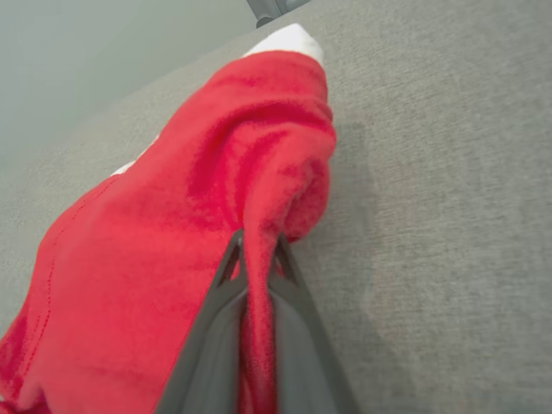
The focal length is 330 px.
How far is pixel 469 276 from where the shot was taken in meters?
0.118

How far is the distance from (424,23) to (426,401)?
0.624ft

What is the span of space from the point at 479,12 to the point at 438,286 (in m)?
0.150

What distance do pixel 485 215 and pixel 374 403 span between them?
3.04 inches

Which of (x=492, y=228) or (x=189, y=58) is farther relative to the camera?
(x=189, y=58)

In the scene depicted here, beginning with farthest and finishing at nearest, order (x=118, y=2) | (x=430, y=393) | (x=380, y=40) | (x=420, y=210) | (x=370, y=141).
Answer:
(x=118, y=2) → (x=380, y=40) → (x=370, y=141) → (x=420, y=210) → (x=430, y=393)

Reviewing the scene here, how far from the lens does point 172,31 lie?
23.19 inches

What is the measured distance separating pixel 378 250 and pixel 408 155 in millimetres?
46

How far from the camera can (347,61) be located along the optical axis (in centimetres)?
20.3

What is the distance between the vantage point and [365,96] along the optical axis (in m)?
0.180

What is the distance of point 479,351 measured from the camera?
0.106 meters

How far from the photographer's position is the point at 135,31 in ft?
1.934

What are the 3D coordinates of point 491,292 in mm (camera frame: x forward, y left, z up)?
(113, -70, -28)

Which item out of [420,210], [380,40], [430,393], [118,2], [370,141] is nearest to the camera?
[430,393]

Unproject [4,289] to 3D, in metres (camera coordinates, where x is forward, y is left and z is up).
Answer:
(0.253, 0.229, -0.070)

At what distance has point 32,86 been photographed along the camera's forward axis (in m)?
0.698

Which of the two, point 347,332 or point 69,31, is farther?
point 69,31

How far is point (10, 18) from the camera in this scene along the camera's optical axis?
0.563 m

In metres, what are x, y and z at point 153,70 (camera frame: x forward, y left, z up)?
(0.661, 0.254, 0.283)

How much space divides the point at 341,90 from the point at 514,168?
3.78 inches

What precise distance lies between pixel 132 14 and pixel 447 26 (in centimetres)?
57.1

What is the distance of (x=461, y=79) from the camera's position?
160 millimetres

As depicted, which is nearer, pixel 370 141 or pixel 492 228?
pixel 492 228
